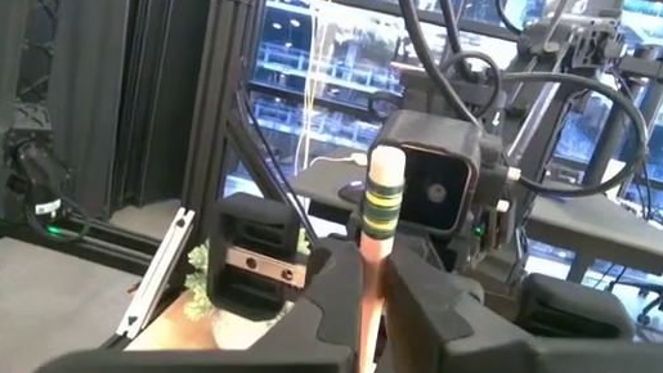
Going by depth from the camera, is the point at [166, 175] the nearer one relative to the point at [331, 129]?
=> Yes.
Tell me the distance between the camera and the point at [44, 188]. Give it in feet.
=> About 1.8 ft.
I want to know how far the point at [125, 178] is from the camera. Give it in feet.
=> About 7.5 ft.
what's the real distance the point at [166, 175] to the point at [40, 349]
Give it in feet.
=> About 4.3 ft.
